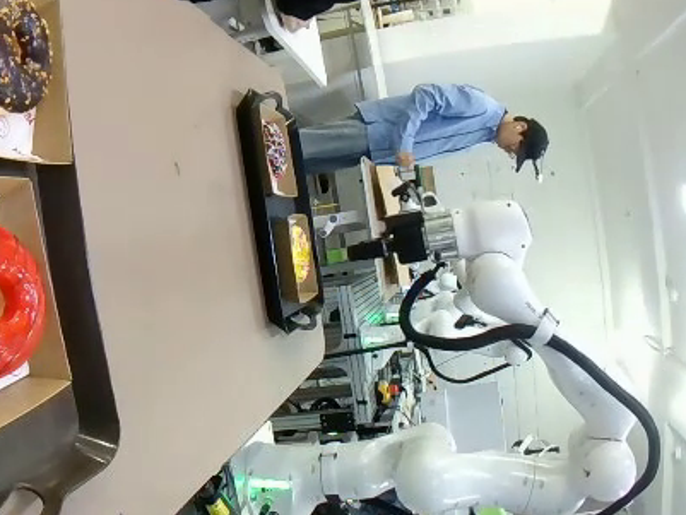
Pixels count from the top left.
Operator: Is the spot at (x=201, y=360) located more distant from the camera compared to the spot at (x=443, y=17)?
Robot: No.
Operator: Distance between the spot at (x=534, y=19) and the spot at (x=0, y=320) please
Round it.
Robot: 460 centimeters
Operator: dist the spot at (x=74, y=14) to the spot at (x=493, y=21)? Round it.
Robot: About 430 centimeters, straight-line.
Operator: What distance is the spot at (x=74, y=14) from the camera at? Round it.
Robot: It's about 51 centimeters away.
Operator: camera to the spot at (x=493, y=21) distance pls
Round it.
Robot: That's 430 centimeters.
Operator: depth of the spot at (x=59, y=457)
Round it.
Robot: Close to 40 centimeters.
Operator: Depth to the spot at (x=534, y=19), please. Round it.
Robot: Estimated at 423 centimeters.
